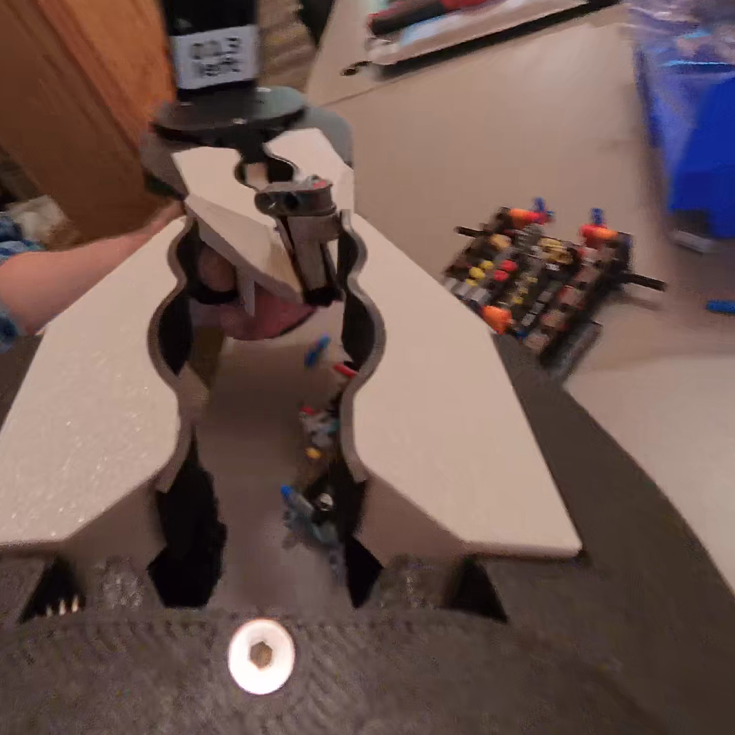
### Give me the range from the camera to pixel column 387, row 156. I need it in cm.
47.6 centimeters

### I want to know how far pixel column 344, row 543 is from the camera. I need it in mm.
275 millimeters

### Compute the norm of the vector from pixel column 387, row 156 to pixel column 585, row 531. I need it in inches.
17.8 inches

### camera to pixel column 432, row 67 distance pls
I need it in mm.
551 millimeters

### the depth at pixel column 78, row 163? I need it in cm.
54.4 centimeters

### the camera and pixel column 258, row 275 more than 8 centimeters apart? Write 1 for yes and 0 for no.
1

